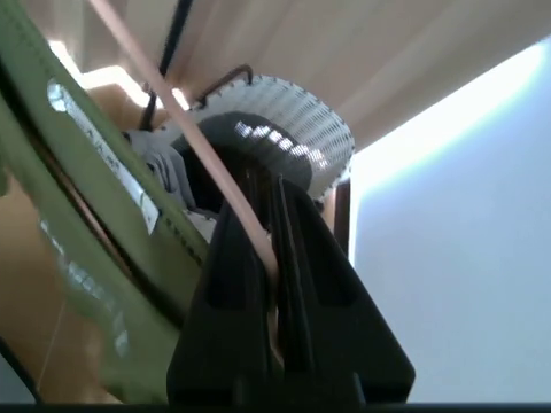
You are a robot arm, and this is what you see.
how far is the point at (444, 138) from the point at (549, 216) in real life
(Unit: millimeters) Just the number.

312

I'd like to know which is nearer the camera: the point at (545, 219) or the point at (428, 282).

point at (545, 219)

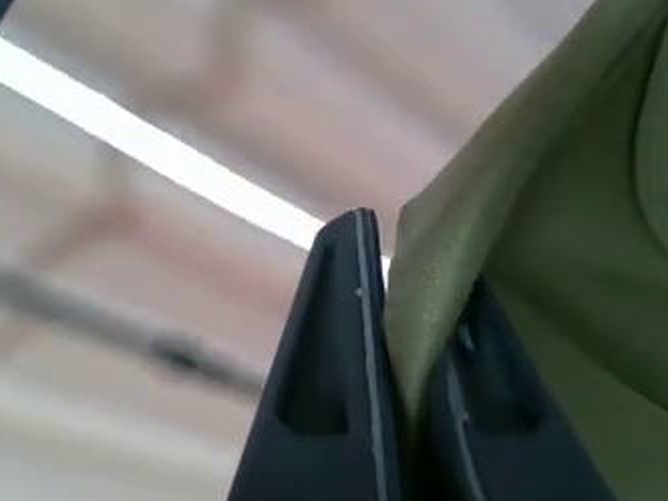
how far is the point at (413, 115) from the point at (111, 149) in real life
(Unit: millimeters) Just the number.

375

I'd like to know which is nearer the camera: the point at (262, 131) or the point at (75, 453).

point at (262, 131)

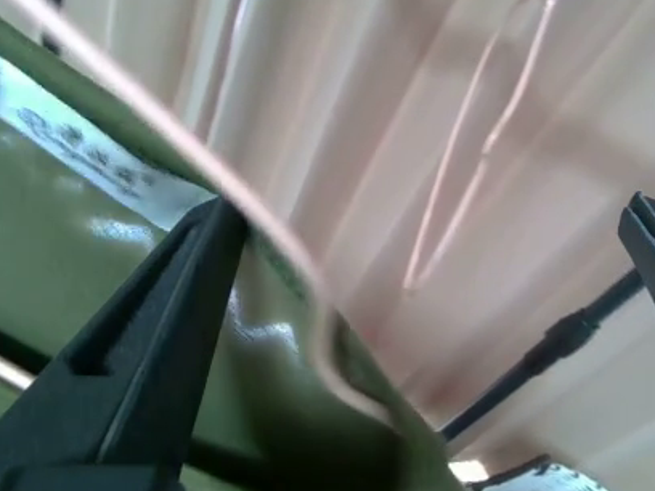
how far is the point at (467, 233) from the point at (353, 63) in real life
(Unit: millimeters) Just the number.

308

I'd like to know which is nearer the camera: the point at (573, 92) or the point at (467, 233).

point at (573, 92)

